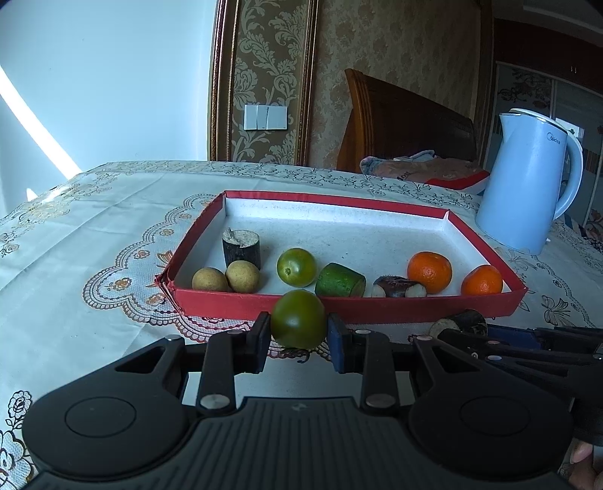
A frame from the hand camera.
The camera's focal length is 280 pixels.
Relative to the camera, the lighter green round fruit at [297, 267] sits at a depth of 0.230 metres.
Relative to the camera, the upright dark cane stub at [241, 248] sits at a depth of 0.237 metres.
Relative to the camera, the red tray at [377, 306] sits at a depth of 0.192 metres.
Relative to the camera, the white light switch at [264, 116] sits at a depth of 0.908 metres.
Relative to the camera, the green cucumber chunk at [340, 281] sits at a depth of 0.210 metres.
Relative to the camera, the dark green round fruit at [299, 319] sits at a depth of 0.140 metres.
